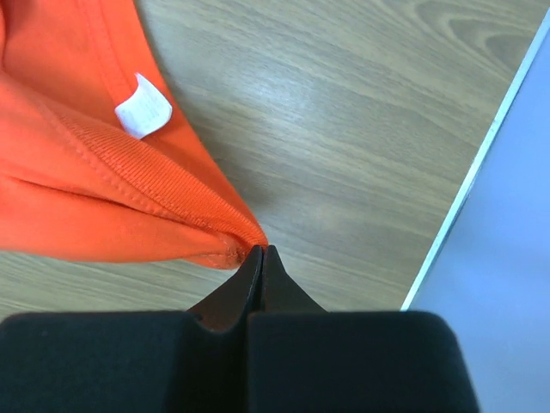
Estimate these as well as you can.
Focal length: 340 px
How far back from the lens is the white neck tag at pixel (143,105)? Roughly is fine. About 189mm
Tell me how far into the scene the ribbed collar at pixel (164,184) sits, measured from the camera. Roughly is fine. About 173mm
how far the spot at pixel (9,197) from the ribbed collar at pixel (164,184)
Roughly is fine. About 85mm
